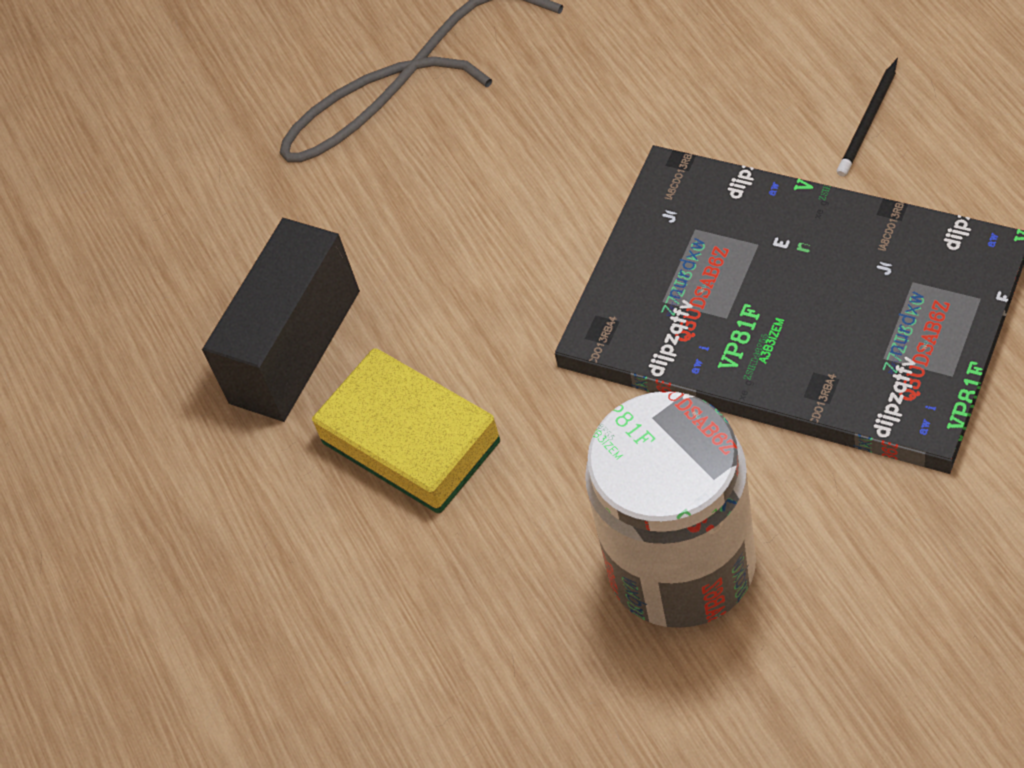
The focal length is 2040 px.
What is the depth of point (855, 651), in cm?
112.4
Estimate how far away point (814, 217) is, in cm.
126.7
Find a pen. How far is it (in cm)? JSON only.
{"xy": [867, 120], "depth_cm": 131.4}
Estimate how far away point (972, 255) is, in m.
1.23
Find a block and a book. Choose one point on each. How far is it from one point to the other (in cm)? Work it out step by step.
Block: pixel (282, 319), depth ≈ 122.7 cm
Book: pixel (798, 305), depth ≈ 123.4 cm
Offset in the image plane ≈ 31.1 cm
Depth offset = 123.4 - 122.7 = 0.7 cm
Total distance = √(offset in the image plane² + depth offset²) = √(31.1² + 0.7²) = 31.1 cm
